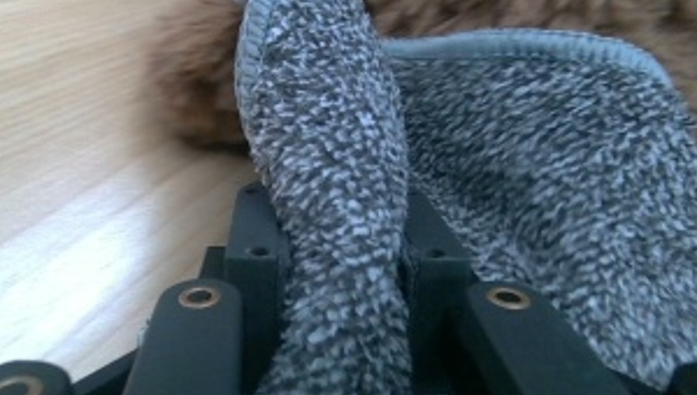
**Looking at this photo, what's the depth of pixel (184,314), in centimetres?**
6.8 centimetres or so.

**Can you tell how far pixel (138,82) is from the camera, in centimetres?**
Looks like 17.0 centimetres.

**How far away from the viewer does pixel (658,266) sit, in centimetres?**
Pixel (658,266) sits about 10.0 centimetres away.

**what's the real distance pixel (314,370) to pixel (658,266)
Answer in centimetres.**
My estimate is 6.9 centimetres.

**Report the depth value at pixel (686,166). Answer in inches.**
About 4.4 inches.

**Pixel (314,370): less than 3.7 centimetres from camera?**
no

